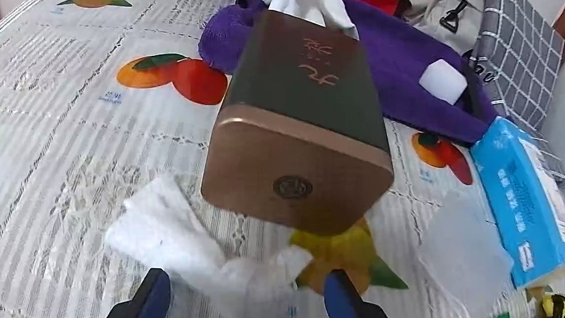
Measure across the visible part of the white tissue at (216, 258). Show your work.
True span ~ 9.3 cm
Opposite edges: (124, 206), (289, 299)
Span in pixels = sqrt((289 - 124)**2 + (299 - 206)**2) = 189 px
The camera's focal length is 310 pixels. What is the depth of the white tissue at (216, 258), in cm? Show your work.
Distance = focal length * true span / span in pixels = 310 * 9.3 / 189 = 15.3 cm
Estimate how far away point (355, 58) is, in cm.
16.3
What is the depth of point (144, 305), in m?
0.088
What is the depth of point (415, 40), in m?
0.352
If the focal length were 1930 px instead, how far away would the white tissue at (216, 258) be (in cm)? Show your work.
Distance = focal length * true span / span in pixels = 1930 * 9.3 / 189 = 95.0 cm
